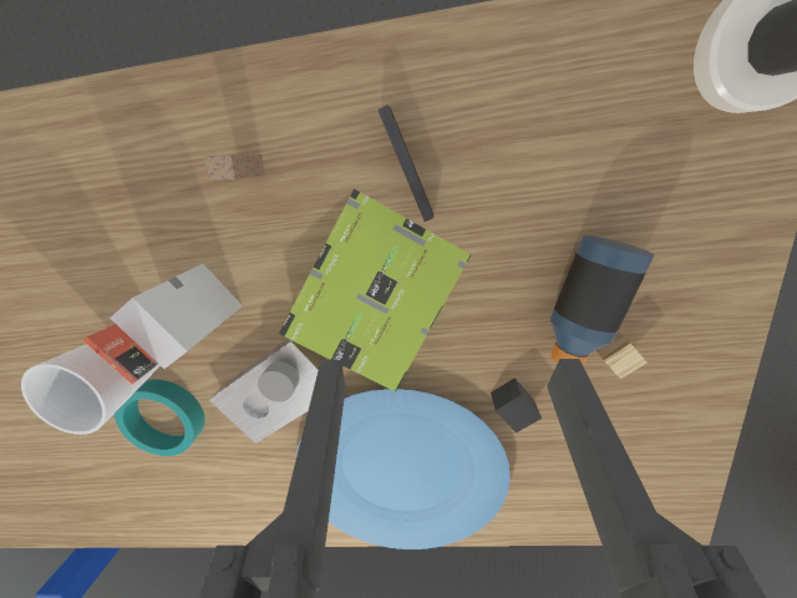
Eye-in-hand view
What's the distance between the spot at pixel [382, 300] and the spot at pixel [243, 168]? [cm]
roughly 16.4cm

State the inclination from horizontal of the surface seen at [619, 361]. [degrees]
roughly 0°

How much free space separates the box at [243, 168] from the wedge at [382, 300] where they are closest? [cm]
roughly 7.9cm

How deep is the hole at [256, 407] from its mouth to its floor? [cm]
roughly 0.7cm

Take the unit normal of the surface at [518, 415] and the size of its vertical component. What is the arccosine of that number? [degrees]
roughly 0°

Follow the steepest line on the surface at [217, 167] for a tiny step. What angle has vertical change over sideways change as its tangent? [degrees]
roughly 0°

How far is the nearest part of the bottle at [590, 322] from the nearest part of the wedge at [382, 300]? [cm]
roughly 8.8cm

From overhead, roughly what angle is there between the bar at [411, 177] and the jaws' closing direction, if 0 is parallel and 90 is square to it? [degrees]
roughly 66°

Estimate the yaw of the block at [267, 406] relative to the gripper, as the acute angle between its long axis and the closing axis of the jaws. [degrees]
roughly 37°

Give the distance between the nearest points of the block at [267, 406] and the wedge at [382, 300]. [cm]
roughly 1.6cm

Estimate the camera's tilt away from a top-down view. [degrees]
roughly 23°

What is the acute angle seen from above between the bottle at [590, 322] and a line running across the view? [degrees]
roughly 79°

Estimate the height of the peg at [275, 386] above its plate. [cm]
roughly 1.8cm

